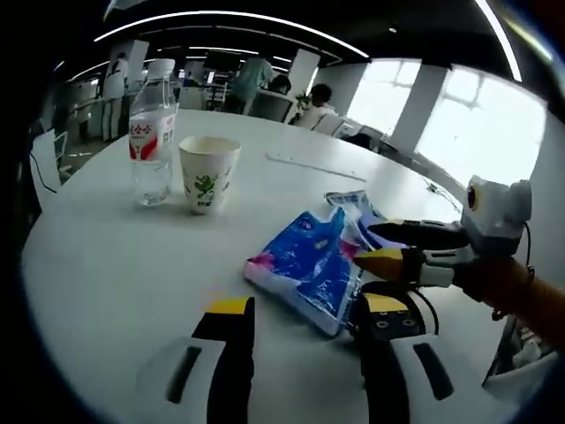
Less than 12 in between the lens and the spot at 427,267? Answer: yes
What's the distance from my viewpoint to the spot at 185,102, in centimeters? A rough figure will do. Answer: 334
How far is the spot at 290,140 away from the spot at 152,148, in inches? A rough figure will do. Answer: 21
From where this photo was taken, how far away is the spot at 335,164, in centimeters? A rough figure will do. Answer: 54
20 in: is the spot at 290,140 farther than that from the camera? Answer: yes
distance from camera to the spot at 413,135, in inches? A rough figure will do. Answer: 91
